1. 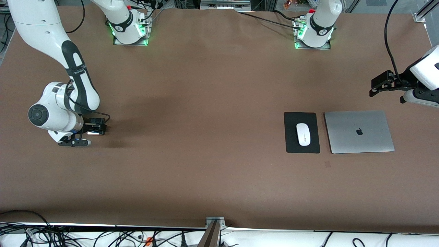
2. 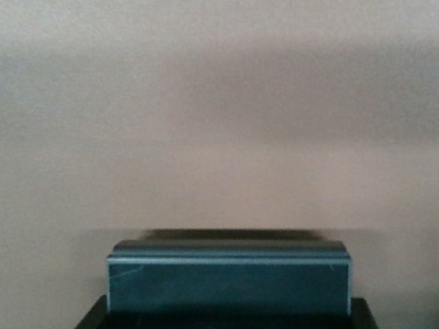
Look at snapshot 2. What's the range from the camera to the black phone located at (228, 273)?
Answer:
approx. 13.6 centimeters
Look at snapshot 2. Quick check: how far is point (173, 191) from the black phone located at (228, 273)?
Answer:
approx. 3.5 centimeters
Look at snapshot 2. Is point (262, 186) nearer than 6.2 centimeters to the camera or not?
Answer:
nope
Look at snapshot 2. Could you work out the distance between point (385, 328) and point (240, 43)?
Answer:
approx. 11.6 centimeters
